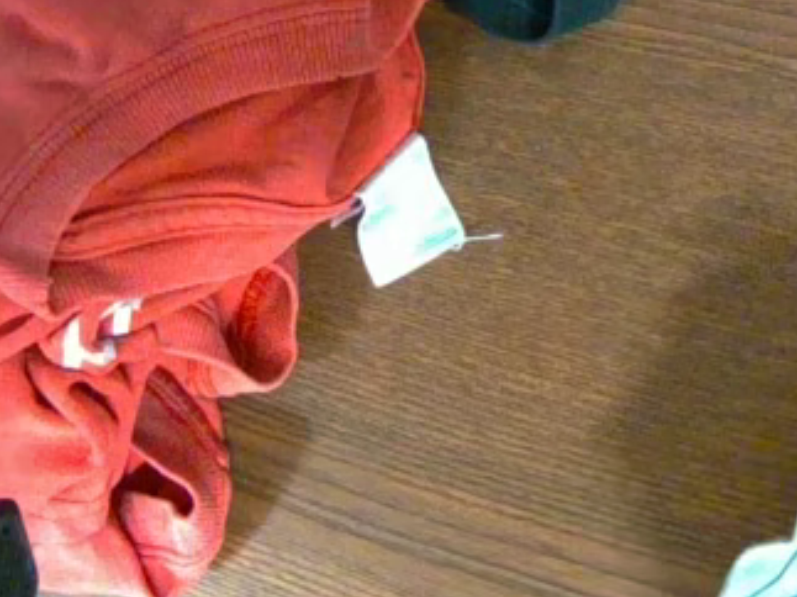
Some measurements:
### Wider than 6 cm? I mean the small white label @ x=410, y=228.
no

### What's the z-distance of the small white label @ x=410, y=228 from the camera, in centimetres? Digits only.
24.7

